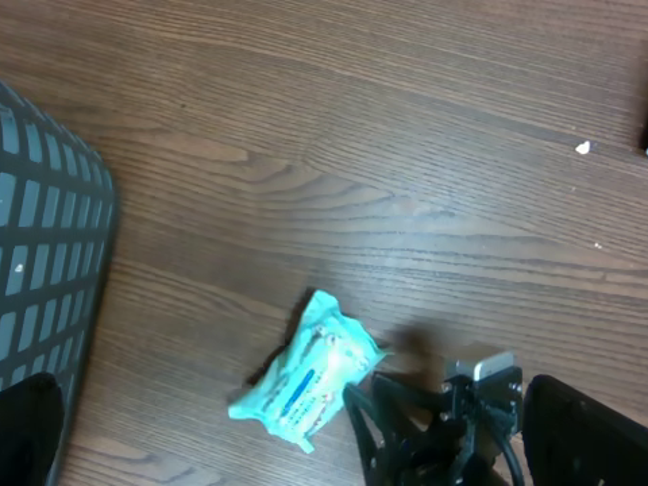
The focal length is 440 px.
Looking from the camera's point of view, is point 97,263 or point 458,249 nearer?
point 97,263

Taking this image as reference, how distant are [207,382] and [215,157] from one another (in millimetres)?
202

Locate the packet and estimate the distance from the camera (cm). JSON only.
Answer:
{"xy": [312, 371], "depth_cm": 35.1}

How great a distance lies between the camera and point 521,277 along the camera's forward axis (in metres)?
0.40

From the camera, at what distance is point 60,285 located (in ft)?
0.94

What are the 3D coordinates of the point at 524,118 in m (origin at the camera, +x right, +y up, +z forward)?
(0.173, 0.108, 0.395)

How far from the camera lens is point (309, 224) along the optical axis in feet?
1.27

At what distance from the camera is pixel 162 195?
38.2cm

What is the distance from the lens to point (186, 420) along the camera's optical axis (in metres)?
0.38

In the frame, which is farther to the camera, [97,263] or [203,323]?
[203,323]

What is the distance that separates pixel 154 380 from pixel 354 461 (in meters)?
0.19

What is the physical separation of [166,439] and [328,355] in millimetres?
172

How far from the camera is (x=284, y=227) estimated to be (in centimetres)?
38.7

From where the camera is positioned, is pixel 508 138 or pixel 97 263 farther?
pixel 508 138

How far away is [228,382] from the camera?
1.263ft

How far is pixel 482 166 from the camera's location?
39.3 cm

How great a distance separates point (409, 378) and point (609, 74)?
315 mm

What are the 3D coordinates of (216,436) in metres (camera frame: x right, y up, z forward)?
(-0.097, -0.174, 0.385)
